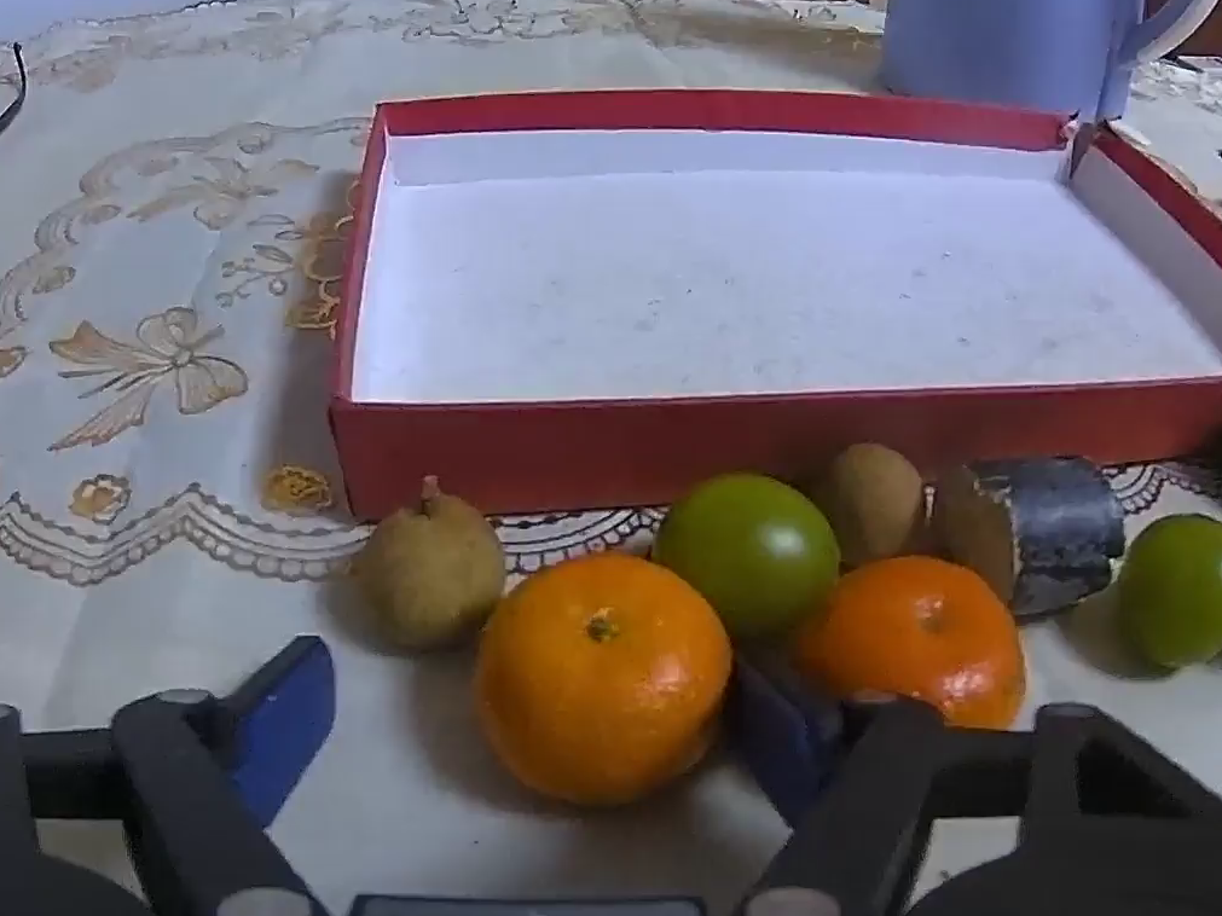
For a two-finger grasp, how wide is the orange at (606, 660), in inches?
1.5
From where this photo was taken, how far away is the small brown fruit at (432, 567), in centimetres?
16.9
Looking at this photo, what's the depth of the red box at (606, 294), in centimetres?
27.8
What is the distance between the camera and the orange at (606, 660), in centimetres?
12.9
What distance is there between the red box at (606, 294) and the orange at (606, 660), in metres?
0.168
